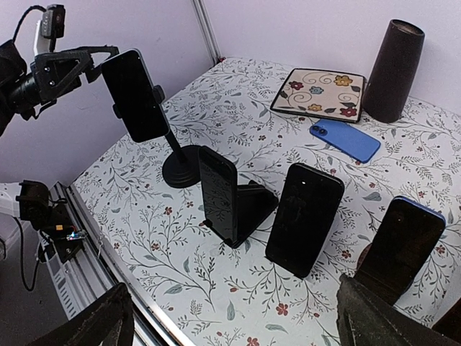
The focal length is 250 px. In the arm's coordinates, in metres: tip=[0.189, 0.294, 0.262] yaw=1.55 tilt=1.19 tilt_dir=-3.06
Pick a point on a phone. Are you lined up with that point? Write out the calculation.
Phone: pixel (312, 194)
Where the gripper would land if it went straight down: (281, 333)
Offset right in the image ≈ 0.060 m
Offset up in the image ≈ 0.136 m
Image right, in the arm's axes = (cos(yaw), sin(yaw)) = (cos(1.55), sin(1.55)) = (0.021, 1.000)
Image up, in the arm's axes = (-sin(yaw), cos(yaw)) = (-1.000, 0.021)
Move = offset right · image right + offset up · image up = 0.060 · (0.021, 1.000) + 0.136 · (-1.000, 0.021) = (-0.135, 0.063) m
Target = tip + move = (0.189, 0.294) + (-0.135, 0.063) = (0.054, 0.357) m
Length of the move = √((-0.135)² + 0.063²) = 0.149 m
Lined up (within 0.02 m)? 0.149 ≥ 0.02, so no
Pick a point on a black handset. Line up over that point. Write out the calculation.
Black handset: pixel (125, 75)
Where the gripper would land if it went straight down: (281, 333)
Offset right in the image ≈ -0.157 m
Offset up in the image ≈ 0.295 m
Image right, in the arm's axes = (cos(yaw), sin(yaw)) = (cos(1.55), sin(1.55)) = (0.021, 1.000)
Image up, in the arm's axes = (-sin(yaw), cos(yaw)) = (-1.000, 0.021)
Move = offset right · image right + offset up · image up = -0.157 · (0.021, 1.000) + 0.295 · (-1.000, 0.021) = (-0.298, -0.151) m
Target = tip + move = (0.189, 0.294) + (-0.298, -0.151) = (-0.109, 0.143) m
Length of the move = √((-0.298)² + (-0.151)²) = 0.334 m
Lined up before moving (within 0.02 m)? 0.334 ≥ 0.02, so no
